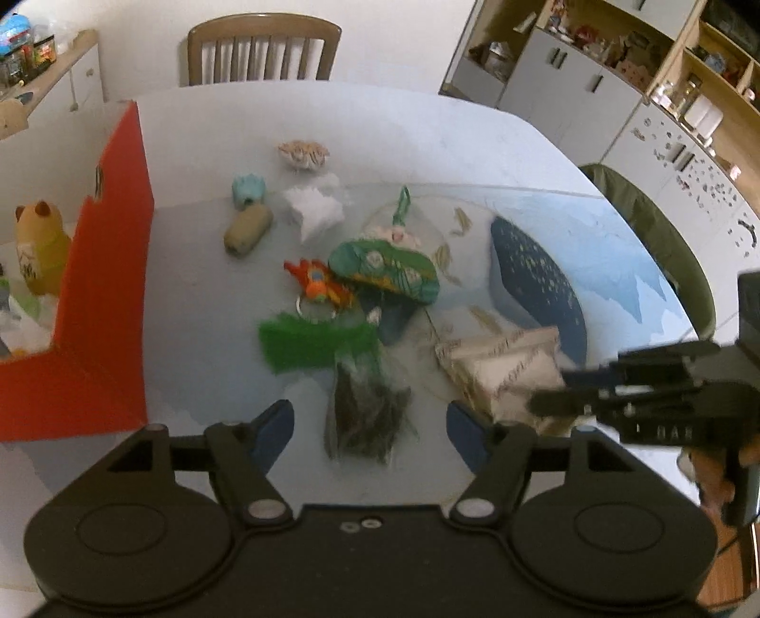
Question: Which side should I shove the red box at (109,285) from, right or left, so it slides out of the frame across the closer side edge?
Answer: Right

Question: If the photo is trimmed a little at a time from the top, which of the patterned stone or the green sachet at (385,269) gets cut off first?
Answer: The patterned stone

